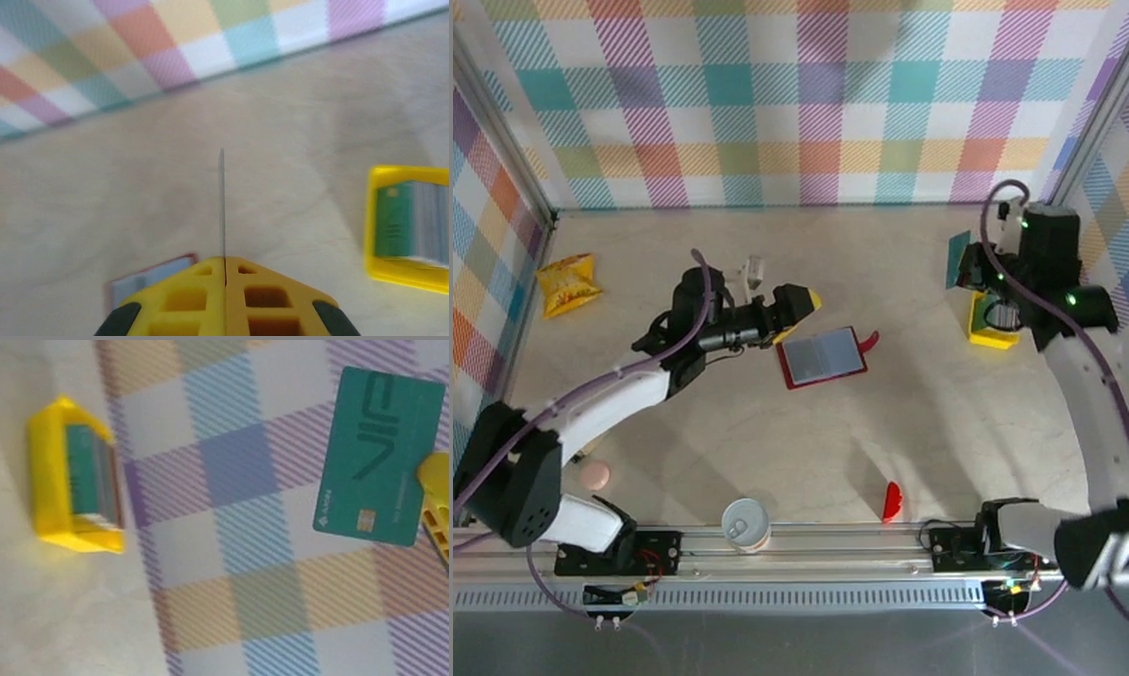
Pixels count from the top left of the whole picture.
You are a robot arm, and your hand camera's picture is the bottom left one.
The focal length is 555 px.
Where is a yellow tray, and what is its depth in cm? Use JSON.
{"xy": [50, 475], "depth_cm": 46.3}
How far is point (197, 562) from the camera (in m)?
0.731
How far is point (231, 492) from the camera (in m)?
0.704
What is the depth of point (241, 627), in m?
0.718
